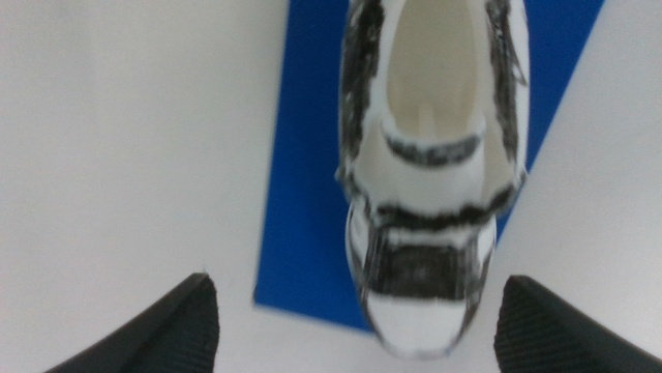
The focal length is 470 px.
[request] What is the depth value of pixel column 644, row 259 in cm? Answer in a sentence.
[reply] The distance between the camera and pixel column 644, row 259 comes out to 21.2 cm.
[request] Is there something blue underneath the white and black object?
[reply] Yes, it is on a flat blue sheet or mat.
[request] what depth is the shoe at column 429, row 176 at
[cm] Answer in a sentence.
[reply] Along the camera's viewing axis, the shoe at column 429, row 176 is 15.0 cm out.
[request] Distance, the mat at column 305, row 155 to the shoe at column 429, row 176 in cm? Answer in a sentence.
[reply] The 3D distance between the mat at column 305, row 155 and the shoe at column 429, row 176 comes to 7.4 cm.
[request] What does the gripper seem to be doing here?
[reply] Picking up or placing a shoe
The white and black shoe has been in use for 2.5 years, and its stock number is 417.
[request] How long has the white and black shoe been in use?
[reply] 2.5 years
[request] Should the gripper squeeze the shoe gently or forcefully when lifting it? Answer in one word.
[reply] Gently
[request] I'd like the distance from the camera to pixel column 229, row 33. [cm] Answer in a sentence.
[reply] Relative to the camera, pixel column 229, row 33 sits at a depth of 18.7 cm.
